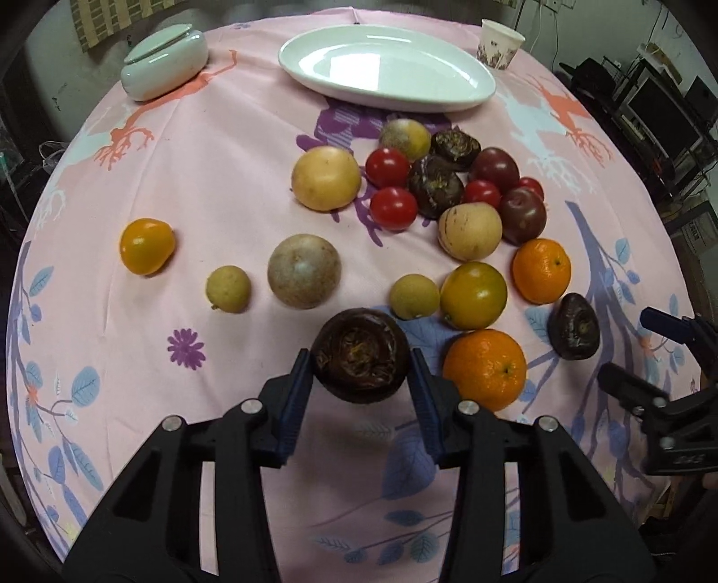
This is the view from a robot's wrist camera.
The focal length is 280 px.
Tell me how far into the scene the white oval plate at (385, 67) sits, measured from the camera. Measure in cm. 26.0 cm.
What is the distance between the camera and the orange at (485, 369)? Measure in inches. 4.6 in from the camera.
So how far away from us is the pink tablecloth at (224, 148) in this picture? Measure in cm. I'd say 19.6 cm.
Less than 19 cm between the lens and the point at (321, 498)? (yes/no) yes
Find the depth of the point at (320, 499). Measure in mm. The point at (320, 499) sits about 116 mm away.
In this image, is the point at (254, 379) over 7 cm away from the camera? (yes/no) yes
